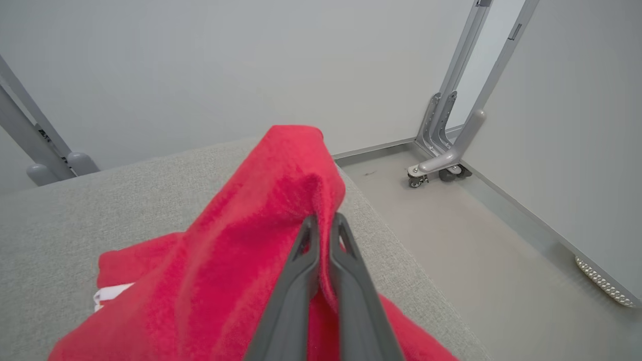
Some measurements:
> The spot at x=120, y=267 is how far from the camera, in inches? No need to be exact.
7 inches.
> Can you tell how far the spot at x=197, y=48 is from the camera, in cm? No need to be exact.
47 centimetres.
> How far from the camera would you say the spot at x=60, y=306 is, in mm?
173 millimetres.
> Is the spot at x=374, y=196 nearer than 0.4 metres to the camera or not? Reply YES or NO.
NO.
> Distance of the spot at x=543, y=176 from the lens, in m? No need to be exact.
0.58 metres.
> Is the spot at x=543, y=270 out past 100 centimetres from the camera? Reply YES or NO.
NO.
